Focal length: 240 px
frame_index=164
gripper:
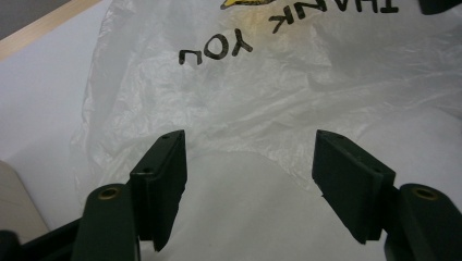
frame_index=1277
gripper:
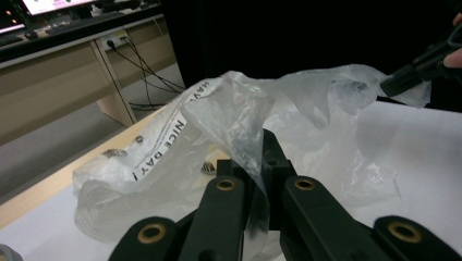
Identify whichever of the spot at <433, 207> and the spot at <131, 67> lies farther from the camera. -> spot at <131, 67>
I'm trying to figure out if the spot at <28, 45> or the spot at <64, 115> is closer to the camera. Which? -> spot at <28, 45>
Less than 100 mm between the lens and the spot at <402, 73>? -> No
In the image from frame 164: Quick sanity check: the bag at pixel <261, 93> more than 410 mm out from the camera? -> No
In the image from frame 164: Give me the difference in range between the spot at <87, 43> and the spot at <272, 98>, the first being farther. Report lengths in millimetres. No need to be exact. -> 79
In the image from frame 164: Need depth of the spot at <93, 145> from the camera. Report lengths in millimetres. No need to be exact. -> 219
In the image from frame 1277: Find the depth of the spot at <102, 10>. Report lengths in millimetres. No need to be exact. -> 1649
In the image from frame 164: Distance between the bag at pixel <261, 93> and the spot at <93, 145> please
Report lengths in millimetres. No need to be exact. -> 166
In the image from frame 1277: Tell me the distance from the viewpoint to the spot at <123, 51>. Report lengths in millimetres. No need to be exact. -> 1537
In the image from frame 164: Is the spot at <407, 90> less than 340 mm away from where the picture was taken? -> Yes
